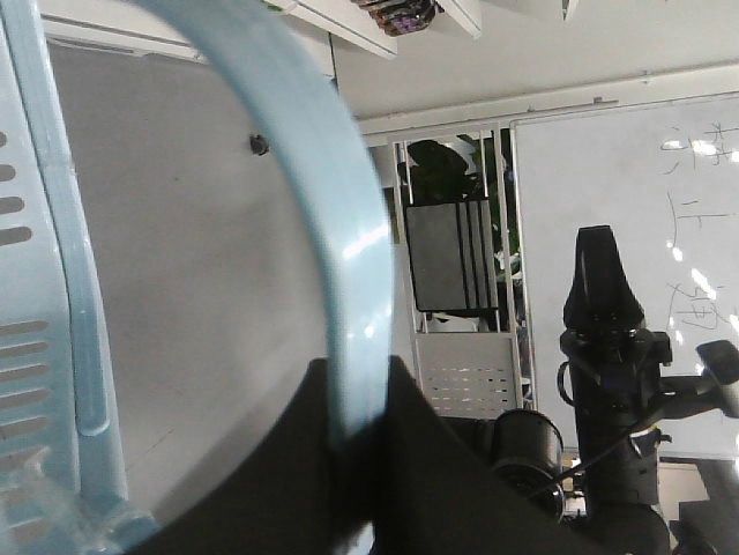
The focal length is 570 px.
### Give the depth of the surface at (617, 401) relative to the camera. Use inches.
Somewhere near 16.1 in.

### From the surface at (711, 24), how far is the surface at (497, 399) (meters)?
About 1.395 m apart.

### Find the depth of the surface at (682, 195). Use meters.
Maybe 1.739 m.

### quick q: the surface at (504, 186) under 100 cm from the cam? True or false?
False.

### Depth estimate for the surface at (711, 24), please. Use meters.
I'd say 1.714 m.

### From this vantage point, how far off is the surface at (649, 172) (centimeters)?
175.8 cm.

